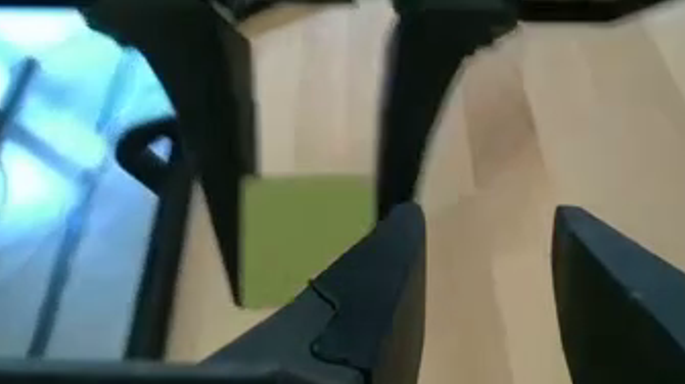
- Sideways, where's the block at pixel (299, 229) compared to the fingertips? No need to be exact. Answer in a sentence.
- Measured left/right from the fingertips, the block at pixel (299, 229) sits 41 millimetres left.
- Depth to the block at pixel (299, 229), please. No need to be exact. Answer in a sentence.
- The distance from the camera to the block at pixel (299, 229) is 157 millimetres.
